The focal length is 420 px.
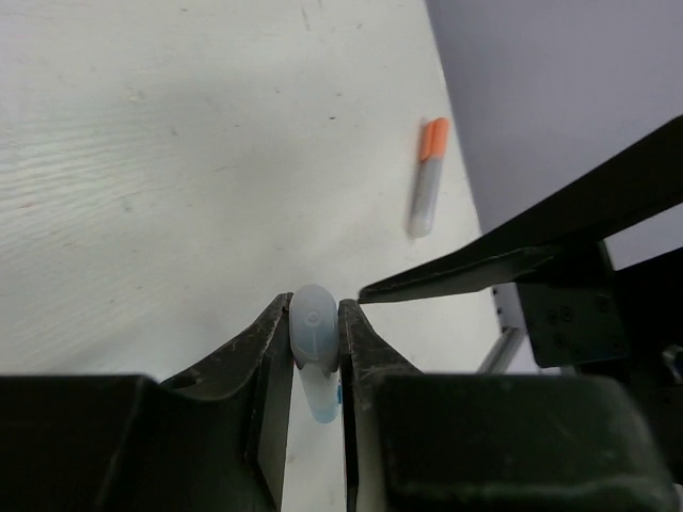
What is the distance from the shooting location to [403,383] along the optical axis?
34 mm

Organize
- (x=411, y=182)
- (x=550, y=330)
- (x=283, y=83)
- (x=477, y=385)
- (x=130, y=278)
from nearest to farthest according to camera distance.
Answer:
(x=477, y=385), (x=550, y=330), (x=130, y=278), (x=283, y=83), (x=411, y=182)

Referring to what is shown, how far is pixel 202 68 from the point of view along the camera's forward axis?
0.229 meters

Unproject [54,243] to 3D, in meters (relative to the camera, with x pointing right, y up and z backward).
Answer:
(-0.118, 0.007, -0.175)

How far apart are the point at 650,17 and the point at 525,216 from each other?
37.6 centimetres

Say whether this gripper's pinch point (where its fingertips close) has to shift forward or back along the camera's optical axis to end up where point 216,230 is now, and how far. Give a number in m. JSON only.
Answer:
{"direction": "forward", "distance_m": 0.082}

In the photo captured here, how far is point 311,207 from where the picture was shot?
286 millimetres

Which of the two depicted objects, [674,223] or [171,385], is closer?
[171,385]

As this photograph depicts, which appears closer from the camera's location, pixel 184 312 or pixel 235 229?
pixel 184 312

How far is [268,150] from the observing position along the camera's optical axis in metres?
0.261

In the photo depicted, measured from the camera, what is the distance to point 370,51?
34.3 centimetres

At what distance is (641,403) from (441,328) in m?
0.270

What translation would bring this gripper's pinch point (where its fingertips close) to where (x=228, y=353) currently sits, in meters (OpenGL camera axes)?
(-0.018, -0.004, 0.056)

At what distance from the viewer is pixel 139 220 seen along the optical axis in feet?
0.661

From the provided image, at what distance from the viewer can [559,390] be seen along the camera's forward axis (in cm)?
3.3

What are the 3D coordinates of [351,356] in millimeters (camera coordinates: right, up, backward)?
(4, -21, -91)

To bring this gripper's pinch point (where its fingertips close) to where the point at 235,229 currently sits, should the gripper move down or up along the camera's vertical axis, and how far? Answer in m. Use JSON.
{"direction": "up", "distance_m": 0.034}

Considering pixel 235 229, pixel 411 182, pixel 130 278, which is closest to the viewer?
pixel 130 278

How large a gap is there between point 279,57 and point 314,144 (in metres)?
0.060

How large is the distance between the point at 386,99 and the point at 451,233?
0.153 m

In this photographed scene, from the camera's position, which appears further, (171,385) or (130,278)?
(130,278)

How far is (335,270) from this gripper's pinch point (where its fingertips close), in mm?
153

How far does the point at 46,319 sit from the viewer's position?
0.172 m

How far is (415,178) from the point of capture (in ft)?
1.268

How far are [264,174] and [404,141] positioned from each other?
16.8cm

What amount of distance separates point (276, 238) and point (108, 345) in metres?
0.113

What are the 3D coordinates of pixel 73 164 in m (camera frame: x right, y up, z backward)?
(-0.114, 0.042, -0.181)
